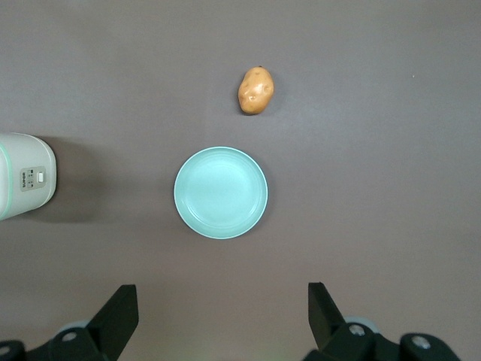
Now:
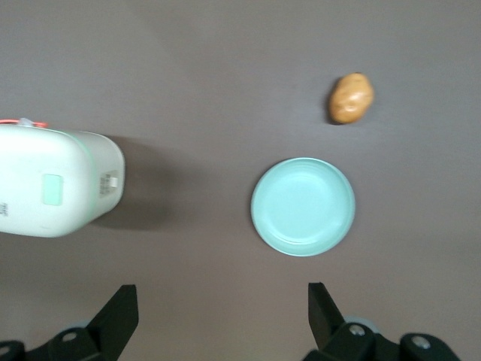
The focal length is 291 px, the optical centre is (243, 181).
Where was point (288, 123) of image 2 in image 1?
[203, 116]
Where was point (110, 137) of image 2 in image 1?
[41, 137]
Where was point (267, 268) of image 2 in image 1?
[195, 252]
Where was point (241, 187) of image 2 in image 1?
[165, 178]
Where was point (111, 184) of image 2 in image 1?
[36, 179]
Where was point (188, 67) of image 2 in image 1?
[108, 69]
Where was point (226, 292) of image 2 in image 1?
[159, 277]
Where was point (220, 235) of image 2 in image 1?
[150, 224]
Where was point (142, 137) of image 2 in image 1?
[71, 135]
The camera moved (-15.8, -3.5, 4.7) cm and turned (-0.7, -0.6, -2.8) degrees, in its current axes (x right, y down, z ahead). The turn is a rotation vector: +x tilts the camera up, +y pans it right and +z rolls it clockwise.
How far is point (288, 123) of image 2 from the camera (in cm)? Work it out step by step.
Same point in image 1: (203, 116)
Lens distortion: small
Corrected for the turn = (203, 116) rotated by (0.7, 0.6, 2.8) degrees = (209, 111)
Disparity in x = 209 − 288 = -79 px
Pixels from centre = 209 − 243 = -34 px
Depth = (focal length × move right − pixels from centre × move ahead) / disparity = (291 × (-15.8) − (-34) × 4.7) / (-79) = (-4597.8 − (-159.8)) / (-79) = -4438 / (-79) = 56.2 cm
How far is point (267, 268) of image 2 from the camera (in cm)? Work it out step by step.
Same point in image 1: (195, 252)
Lens distortion: small
Corrected for the turn = (195, 252) rotated by (0.7, 0.6, 2.8) degrees = (195, 246)
Disparity in x = 195 − 267 = -72 px
Pixels from centre = 195 − 243 = -48 px
Depth = (focal length × move right − pixels from centre × move ahead) / disparity = (291 × (-15.8) − (-48) × 4.7) / (-72) = (-4597.8 − (-225.6)) / (-72) = -4372.2 / (-72) = 60.7 cm
